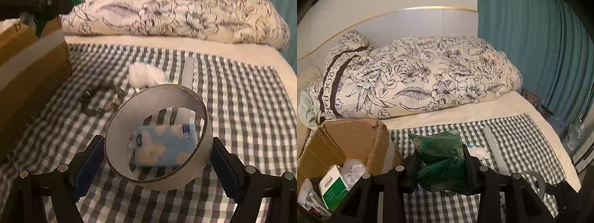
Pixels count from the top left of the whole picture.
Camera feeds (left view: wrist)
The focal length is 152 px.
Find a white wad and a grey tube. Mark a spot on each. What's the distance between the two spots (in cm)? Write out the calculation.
White wad: at (145, 76), depth: about 25.1 cm
Grey tube: at (187, 71), depth: about 29.5 cm
Difference in the image plane: about 8.3 cm
Depth difference = 29.5 - 25.1 = 4.4 cm
Total distance = sqrt(difference in the image plane^2 + depth difference^2) = sqrt(8.3^2 + 4.4^2) = 9.4 cm
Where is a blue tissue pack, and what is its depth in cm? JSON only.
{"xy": [167, 145], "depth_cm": 17.0}
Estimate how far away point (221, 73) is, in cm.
29.9
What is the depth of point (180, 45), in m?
0.40
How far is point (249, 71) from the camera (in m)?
0.30
